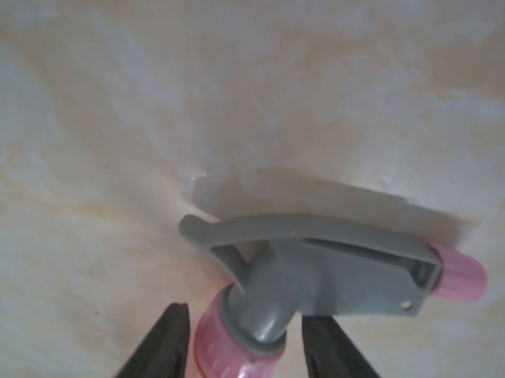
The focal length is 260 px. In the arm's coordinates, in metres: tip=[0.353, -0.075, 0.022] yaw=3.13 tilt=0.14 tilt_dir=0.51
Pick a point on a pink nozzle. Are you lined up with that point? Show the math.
Pink nozzle: at (461, 284)
Where the gripper would land: (238, 310)
Gap right in the picture ≈ 0.067 m
Gap up in the picture ≈ 0.025 m
Picture right, in the arm's axes = (cos(yaw), sin(yaw)) = (cos(3.13), sin(3.13)) = (-1.000, 0.012)
Picture up, in the arm's axes = (-sin(yaw), cos(yaw)) = (-0.012, -1.000)
Move = gap right × picture right + gap up × picture up = 0.067 × (-1.000, 0.012) + 0.025 × (-0.012, -1.000) = (-0.067, -0.024) m
Target = tip + move = (0.353, -0.075) + (-0.067, -0.024) = (0.286, -0.099) m
Distance to move = √((-0.067)² + (-0.024)²) = 0.071 m
Lined up (within 0.02 m)? 0.071 ≥ 0.02, so no
